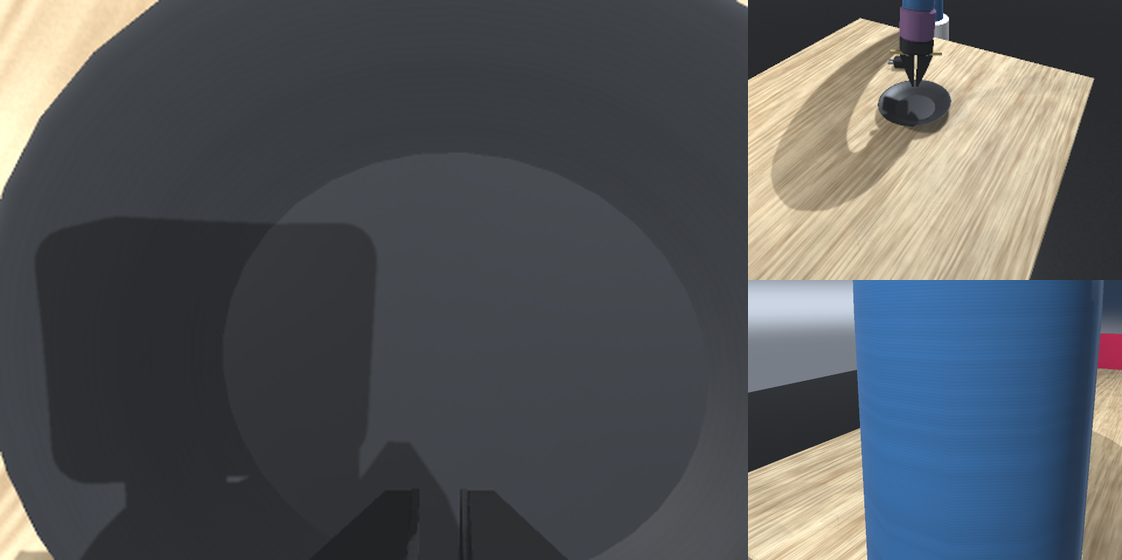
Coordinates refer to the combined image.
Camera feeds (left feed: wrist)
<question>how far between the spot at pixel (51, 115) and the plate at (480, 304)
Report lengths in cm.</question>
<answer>About 6.9 cm</answer>
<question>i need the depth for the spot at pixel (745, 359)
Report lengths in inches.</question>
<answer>About 4.9 in</answer>
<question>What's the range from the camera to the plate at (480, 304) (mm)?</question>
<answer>About 134 mm</answer>
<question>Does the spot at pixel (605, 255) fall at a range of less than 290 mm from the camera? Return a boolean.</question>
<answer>True</answer>
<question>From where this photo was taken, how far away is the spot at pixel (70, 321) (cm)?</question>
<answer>About 13.7 cm</answer>
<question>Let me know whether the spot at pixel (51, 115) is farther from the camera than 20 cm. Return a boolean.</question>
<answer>False</answer>
